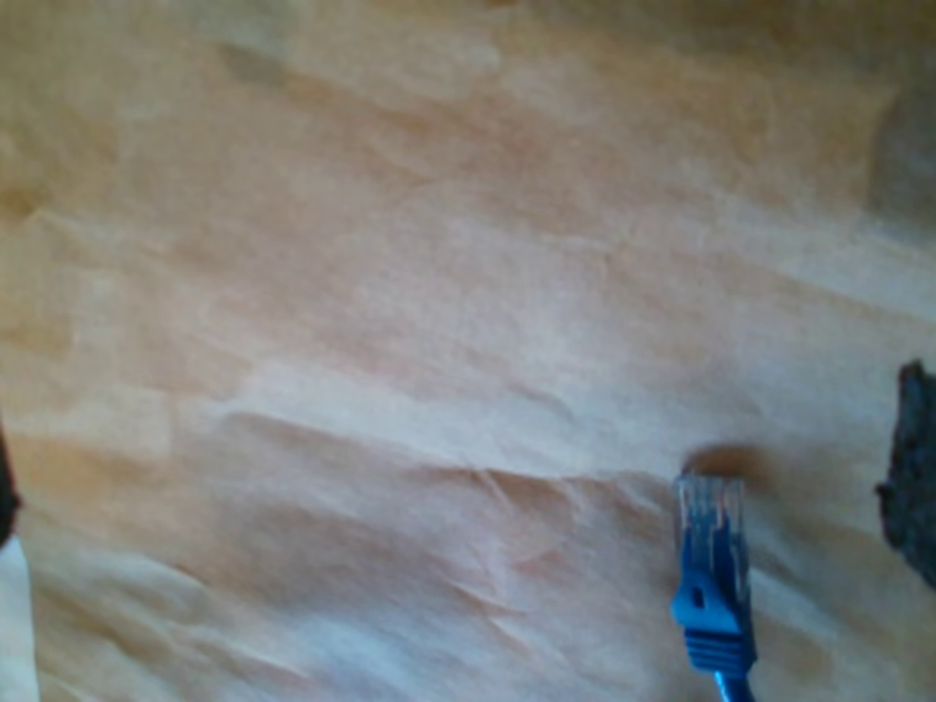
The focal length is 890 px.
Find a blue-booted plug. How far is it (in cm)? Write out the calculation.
Location: (712, 572)
Opposite edges: (676, 589), (749, 584)
Span in pixels = √((749 - 676)² + (589 - 584)²) = 73 px
Physical span ≈ 1.4 cm
Distance from the camera = focal length · physical span / span in pixels = 890 · 1.4 / 73 = 17.1 cm
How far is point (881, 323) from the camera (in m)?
0.136
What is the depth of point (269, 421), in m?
0.199
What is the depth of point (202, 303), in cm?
18.1
